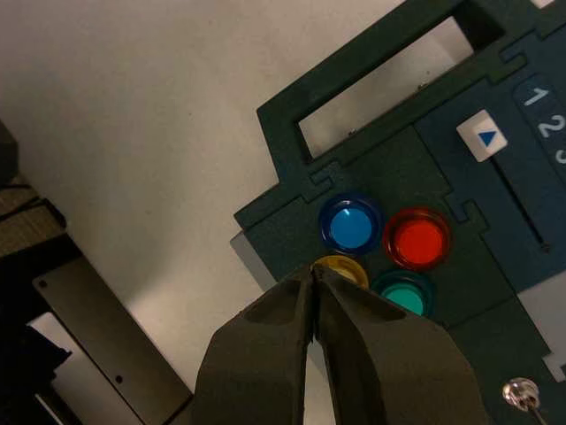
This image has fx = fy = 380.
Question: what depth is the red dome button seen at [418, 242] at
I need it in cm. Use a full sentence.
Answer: Seen from the camera, the red dome button seen at [418, 242] lies at a depth of 17.6cm.

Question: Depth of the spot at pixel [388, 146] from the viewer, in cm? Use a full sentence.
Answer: The distance from the camera to the spot at pixel [388, 146] is 17.6cm.

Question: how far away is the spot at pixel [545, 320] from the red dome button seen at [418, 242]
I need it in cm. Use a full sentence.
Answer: The spot at pixel [545, 320] lies at a distance from the red dome button seen at [418, 242] of about 7.7cm.

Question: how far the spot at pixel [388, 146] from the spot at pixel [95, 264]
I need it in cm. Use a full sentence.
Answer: The Euclidean distance from the spot at pixel [388, 146] to the spot at pixel [95, 264] measures 26.3cm.

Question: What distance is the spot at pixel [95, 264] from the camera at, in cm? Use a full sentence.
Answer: The picture puts the spot at pixel [95, 264] at a depth of 32.0cm.

